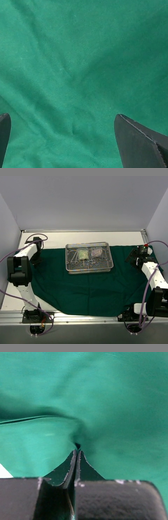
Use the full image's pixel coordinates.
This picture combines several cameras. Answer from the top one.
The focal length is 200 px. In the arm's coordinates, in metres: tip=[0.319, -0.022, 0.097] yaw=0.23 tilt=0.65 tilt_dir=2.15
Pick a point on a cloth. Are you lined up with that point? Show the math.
Cloth: pixel (78, 46)
Going straight down, the gripper lands at: (78, 86)
Offset right in the image: about -0.001 m
Offset up in the image: about 0.047 m
Image right, in the arm's axes = (cos(yaw), sin(yaw)) = (cos(0.23), sin(0.23)) = (0.974, 0.228)
Image up, in the arm's axes = (-sin(yaw), cos(yaw)) = (-0.228, 0.974)
Move = offset right * image right + offset up * image up = -0.001 * (0.974, 0.228) + 0.047 * (-0.228, 0.974) = (-0.012, 0.046) m
Goal = tip + move = (0.319, -0.022) + (-0.012, 0.046) = (0.307, 0.024) m
Length of the move = sqrt((-0.012)^2 + 0.046^2) = 0.048 m
Lined up (within 0.02 m)? 0.048 >= 0.02, so no
